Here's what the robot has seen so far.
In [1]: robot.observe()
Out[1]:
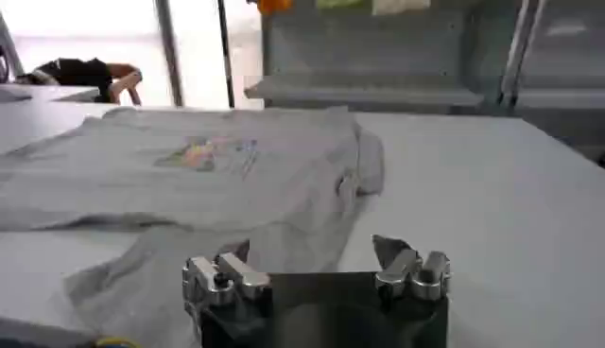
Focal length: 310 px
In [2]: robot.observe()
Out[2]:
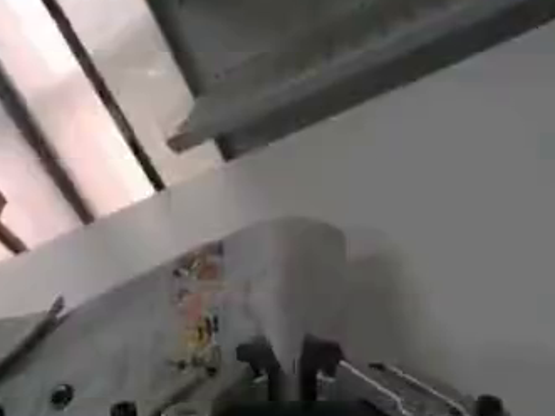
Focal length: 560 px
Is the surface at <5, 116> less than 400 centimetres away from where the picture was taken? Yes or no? yes
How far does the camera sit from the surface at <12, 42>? 174.8 centimetres
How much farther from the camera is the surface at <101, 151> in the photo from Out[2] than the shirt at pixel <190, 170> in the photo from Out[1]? 143.0 centimetres
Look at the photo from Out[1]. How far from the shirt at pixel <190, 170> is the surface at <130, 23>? 193.8 centimetres
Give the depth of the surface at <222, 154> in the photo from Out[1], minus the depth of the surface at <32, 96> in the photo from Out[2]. -132.8 centimetres
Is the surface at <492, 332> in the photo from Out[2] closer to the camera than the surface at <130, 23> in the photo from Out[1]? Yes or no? yes
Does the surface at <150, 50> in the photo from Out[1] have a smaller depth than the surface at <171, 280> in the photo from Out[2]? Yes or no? no
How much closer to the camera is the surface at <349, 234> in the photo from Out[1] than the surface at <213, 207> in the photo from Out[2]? 19.1 centimetres
